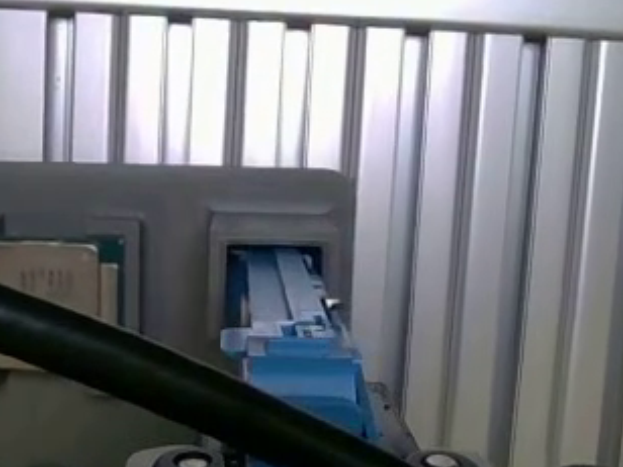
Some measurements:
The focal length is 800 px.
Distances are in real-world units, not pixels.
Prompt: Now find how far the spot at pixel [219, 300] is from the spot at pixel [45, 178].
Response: Around 0.074m, point to point.

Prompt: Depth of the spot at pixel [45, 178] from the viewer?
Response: 0.256m.

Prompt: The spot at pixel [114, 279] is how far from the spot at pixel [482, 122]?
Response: About 0.134m, straight-line.

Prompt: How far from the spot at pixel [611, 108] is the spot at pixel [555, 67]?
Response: ~0.024m

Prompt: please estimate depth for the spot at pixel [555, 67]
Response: Close to 0.277m.

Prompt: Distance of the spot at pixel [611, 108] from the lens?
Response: Roughly 0.281m from the viewpoint.

